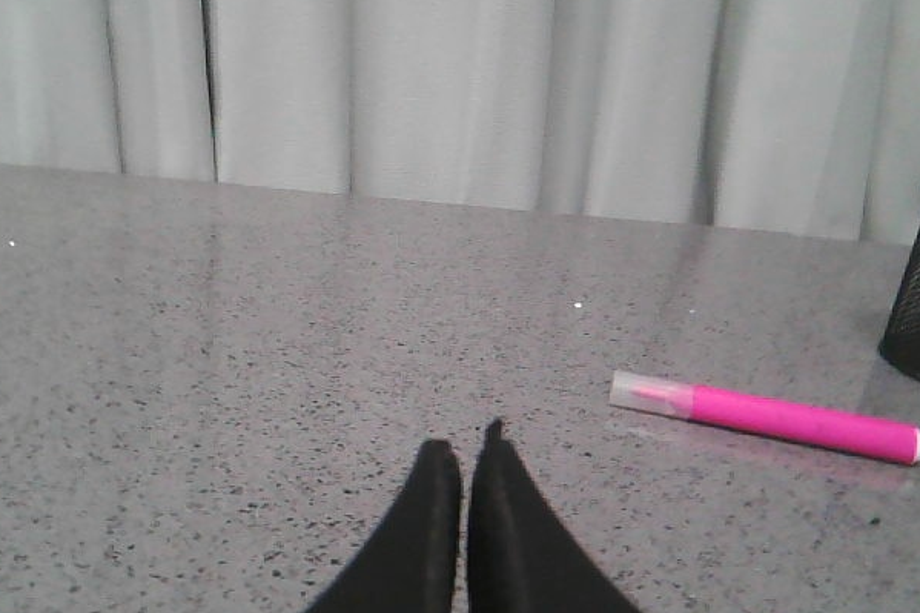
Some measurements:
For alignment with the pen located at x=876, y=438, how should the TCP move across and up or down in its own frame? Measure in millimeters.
Shift 173 mm right and 104 mm down.
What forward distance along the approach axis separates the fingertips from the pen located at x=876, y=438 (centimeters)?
Around 17.7 cm forward.
